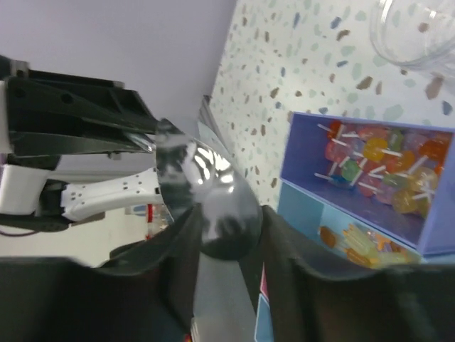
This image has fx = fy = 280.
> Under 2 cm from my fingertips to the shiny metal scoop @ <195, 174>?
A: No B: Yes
A
